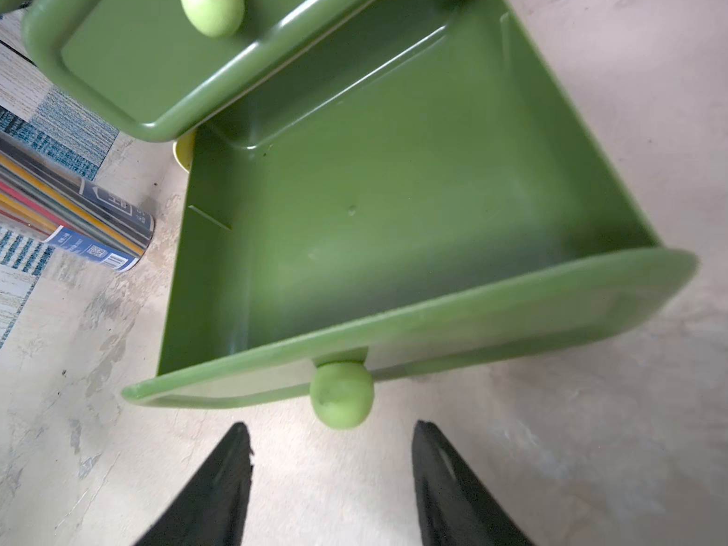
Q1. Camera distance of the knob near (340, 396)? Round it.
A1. 4 inches

